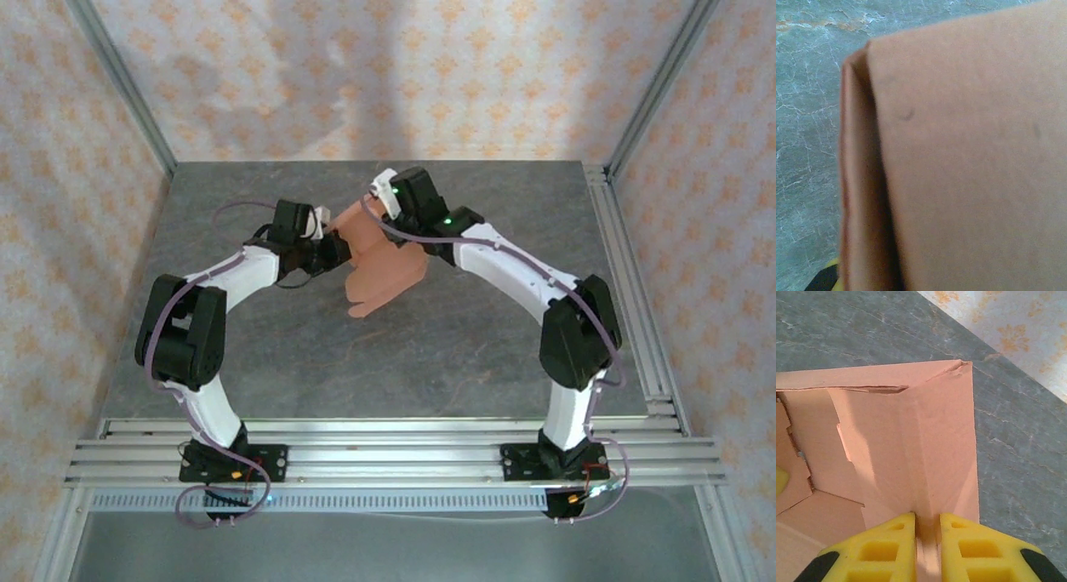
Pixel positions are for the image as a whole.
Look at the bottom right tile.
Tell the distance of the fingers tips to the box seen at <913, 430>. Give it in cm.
approximately 4.0 cm
